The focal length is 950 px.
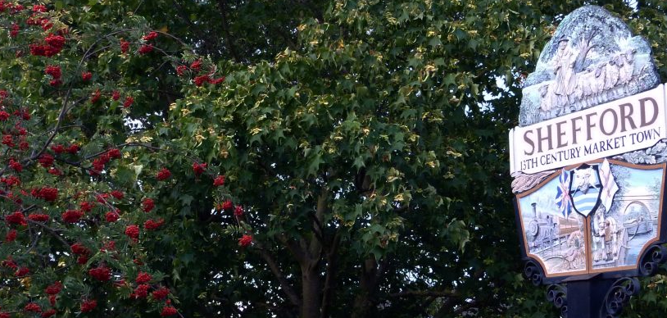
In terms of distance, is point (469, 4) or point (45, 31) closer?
point (45, 31)

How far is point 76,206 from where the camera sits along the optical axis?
8.06 metres

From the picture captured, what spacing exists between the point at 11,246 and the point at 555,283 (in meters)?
4.55

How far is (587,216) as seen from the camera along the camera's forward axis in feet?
26.7

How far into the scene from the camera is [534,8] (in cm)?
1076

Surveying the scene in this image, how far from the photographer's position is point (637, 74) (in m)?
7.94

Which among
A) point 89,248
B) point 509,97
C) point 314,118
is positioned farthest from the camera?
point 509,97

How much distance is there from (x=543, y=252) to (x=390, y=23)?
365 cm

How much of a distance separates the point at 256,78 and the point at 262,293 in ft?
13.9

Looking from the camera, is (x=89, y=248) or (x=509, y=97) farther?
(x=509, y=97)

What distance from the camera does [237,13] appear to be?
42.2ft

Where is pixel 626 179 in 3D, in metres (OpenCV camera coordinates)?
(2.41, 0.17, 7.84)

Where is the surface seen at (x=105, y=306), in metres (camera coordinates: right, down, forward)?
(-2.63, 1.71, 10.98)

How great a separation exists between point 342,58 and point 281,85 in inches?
30.4

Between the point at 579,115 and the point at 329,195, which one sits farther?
the point at 329,195

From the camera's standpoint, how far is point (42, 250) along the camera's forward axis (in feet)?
26.4

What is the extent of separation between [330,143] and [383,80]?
5.00 feet

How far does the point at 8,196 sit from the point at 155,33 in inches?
88.5

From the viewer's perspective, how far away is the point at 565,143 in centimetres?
846

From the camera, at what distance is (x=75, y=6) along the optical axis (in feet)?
41.5

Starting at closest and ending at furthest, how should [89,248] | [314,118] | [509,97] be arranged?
1. [89,248]
2. [314,118]
3. [509,97]

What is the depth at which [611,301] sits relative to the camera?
7.83 m

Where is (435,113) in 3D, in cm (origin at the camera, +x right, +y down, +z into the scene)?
(111, -49, 1031)
